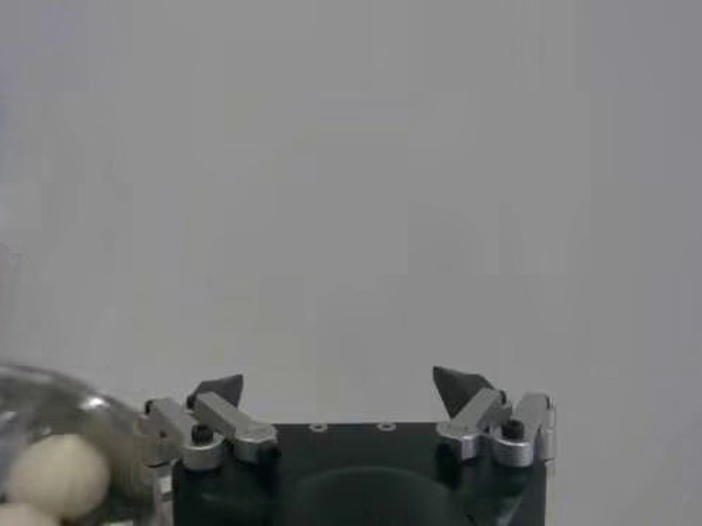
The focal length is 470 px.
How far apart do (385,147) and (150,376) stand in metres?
0.441

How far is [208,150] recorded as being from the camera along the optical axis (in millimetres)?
656

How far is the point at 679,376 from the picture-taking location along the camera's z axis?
43.9 centimetres

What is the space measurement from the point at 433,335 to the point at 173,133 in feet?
1.566

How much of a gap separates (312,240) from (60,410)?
31.8cm

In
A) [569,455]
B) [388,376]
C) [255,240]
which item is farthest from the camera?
[255,240]

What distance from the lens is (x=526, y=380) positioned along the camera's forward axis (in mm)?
476

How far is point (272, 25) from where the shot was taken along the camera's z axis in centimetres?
65.2

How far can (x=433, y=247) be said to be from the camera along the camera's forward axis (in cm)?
52.3

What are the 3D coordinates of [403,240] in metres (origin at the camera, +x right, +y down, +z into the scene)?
(0.058, -0.025, 0.536)

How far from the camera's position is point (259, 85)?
0.642 m

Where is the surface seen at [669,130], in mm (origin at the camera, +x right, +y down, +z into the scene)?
(306, -127, 474)

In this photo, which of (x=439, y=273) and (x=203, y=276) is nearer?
(x=439, y=273)

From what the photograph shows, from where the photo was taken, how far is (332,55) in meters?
0.608

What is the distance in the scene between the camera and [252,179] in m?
0.620

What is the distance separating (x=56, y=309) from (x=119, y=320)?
0.145 m

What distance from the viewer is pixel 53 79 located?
0.820 m

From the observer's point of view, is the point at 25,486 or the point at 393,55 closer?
the point at 25,486

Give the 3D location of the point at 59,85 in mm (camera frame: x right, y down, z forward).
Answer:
(-525, -320, 812)

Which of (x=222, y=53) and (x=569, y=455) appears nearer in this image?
(x=569, y=455)

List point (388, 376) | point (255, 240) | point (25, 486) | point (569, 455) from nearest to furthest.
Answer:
1. point (25, 486)
2. point (569, 455)
3. point (388, 376)
4. point (255, 240)

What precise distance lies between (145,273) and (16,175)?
39.0cm

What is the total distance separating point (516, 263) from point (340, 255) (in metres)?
0.193
